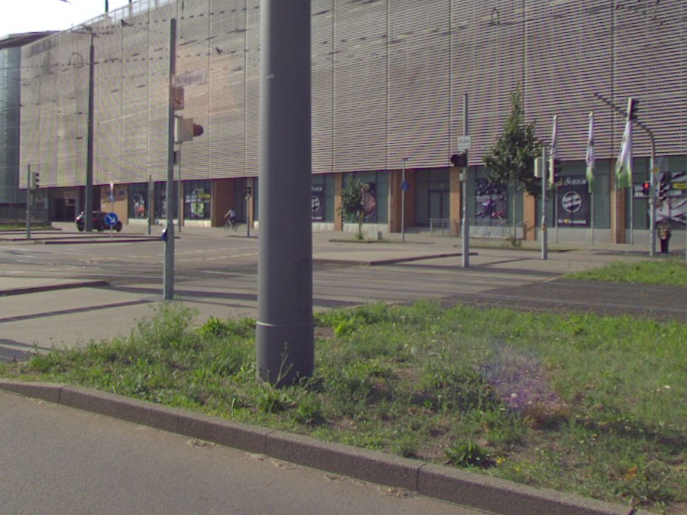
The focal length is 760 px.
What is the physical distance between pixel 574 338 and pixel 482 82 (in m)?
41.6

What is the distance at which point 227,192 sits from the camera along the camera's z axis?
70070 mm

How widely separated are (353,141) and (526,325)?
47382mm

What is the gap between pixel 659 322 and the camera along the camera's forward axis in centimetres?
1151

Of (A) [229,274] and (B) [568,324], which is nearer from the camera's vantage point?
(B) [568,324]

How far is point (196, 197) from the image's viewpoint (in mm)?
71214

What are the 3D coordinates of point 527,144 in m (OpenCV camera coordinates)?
(8.83, -5.39, 37.76)

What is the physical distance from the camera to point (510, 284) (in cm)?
1798

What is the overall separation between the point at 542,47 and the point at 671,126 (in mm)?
9010

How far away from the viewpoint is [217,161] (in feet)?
225

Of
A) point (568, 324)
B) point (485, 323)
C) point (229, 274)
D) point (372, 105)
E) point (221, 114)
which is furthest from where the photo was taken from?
point (221, 114)

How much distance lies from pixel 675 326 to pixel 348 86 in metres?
47.4

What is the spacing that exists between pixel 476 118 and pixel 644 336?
1596 inches

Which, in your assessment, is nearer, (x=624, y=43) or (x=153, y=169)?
(x=624, y=43)

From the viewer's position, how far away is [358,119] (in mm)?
55515

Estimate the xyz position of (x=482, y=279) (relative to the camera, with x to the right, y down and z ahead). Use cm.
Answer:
(332, 48, 1906)

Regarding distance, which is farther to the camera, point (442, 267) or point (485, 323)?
point (442, 267)

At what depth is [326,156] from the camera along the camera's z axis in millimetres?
58673

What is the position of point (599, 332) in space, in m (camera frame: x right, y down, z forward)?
(3.11, 0.88, 9.87)

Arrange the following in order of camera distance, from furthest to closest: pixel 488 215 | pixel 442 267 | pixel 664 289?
pixel 488 215 > pixel 442 267 > pixel 664 289

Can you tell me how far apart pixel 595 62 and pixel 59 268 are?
33341 millimetres

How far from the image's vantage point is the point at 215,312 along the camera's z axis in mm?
10896

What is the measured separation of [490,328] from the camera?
9180mm
